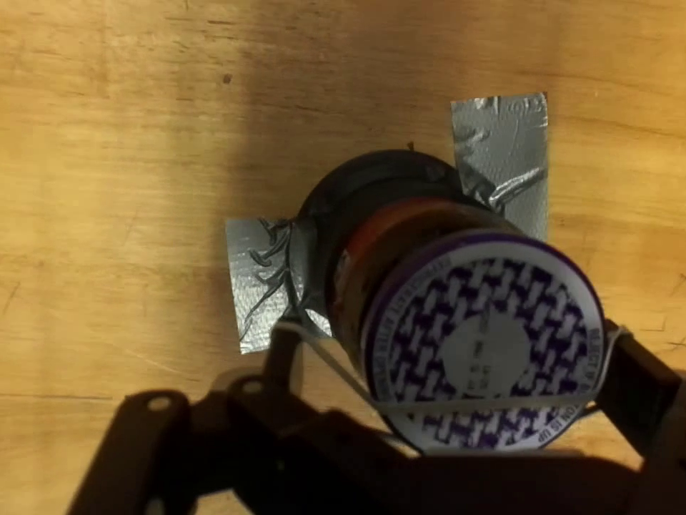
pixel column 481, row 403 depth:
144 mm
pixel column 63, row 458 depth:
280 mm
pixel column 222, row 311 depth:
271 mm
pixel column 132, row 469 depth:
89 mm
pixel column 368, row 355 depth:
140 mm
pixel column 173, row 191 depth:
254 mm
